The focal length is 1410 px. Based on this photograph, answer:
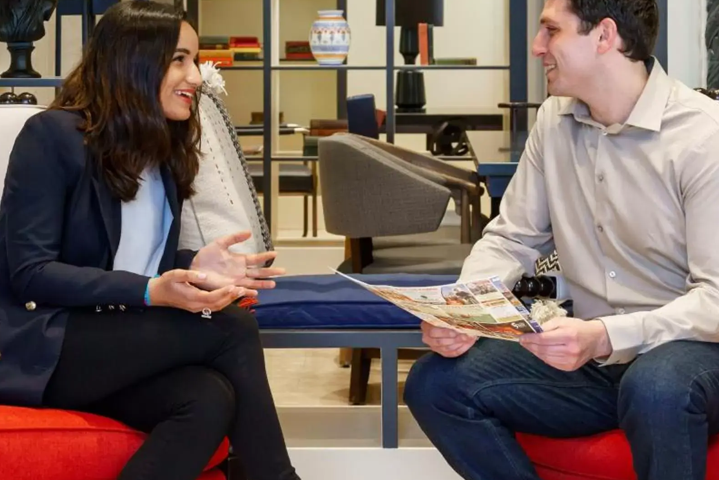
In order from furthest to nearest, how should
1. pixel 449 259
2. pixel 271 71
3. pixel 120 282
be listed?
pixel 271 71 > pixel 449 259 > pixel 120 282

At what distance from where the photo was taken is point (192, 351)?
2.54 metres

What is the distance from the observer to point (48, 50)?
5462 mm

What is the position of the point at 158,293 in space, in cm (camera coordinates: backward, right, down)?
(-249, -35, 9)

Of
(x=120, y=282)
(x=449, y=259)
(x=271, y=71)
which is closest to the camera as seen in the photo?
(x=120, y=282)

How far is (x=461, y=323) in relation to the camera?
234cm

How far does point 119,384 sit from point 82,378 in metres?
0.07

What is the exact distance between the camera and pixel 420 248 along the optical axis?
476 centimetres

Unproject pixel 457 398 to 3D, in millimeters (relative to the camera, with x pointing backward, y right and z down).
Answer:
(-2568, 177, 285)

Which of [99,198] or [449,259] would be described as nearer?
[99,198]

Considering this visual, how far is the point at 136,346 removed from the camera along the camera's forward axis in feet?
8.27

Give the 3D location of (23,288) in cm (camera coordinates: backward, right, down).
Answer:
(-253, -60, 9)

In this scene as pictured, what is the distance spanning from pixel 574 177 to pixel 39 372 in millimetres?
1049

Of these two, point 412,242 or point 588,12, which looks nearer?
point 588,12

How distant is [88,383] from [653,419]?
0.99 m

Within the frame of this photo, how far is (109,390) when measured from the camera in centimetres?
254

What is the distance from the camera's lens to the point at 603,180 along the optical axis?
8.50 feet

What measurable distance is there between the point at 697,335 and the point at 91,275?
1.06 metres

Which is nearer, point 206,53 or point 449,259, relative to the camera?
point 449,259

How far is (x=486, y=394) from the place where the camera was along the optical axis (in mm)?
2547

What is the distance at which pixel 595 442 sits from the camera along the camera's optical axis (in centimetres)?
253

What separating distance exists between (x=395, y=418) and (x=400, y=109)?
406cm

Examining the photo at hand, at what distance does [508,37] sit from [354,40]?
279cm
